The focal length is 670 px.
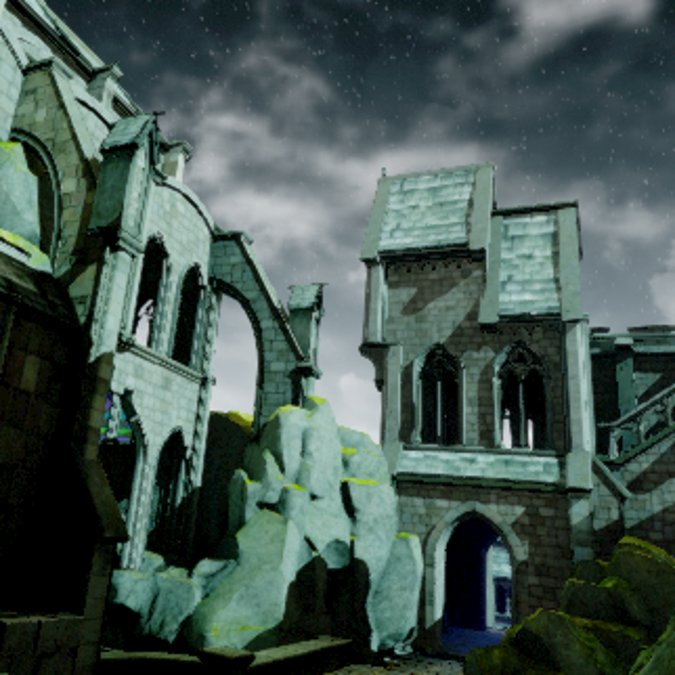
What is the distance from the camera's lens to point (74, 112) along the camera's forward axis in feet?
56.4

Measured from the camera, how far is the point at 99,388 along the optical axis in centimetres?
1413

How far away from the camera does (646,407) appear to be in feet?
89.5

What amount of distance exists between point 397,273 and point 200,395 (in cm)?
1082

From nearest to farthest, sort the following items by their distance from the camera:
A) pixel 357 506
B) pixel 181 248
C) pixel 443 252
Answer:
pixel 357 506 < pixel 181 248 < pixel 443 252

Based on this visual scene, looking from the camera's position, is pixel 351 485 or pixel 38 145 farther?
pixel 351 485

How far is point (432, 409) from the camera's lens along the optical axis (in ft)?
118

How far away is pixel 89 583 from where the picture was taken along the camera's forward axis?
41.3 ft

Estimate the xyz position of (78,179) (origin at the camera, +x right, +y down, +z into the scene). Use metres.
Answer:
(-6.56, -4.01, 15.90)

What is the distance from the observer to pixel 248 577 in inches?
828

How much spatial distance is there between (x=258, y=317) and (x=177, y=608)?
433 inches

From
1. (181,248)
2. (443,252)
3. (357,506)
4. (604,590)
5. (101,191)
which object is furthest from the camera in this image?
(443,252)

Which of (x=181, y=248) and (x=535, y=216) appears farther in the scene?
(x=535, y=216)

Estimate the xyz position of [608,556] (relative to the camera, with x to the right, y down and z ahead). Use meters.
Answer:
(9.09, 7.50, 25.74)

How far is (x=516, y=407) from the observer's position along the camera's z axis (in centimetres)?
3848

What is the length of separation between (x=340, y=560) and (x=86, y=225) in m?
14.3

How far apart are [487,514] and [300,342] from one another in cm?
931

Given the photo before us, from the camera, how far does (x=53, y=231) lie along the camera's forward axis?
51.5 ft

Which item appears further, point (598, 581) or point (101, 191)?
point (598, 581)

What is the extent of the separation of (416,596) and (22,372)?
16.5m

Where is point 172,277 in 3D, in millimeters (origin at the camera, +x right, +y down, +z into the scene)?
(-6554, -2374, 25552)

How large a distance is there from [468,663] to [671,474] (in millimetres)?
11237

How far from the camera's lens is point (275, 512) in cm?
2244
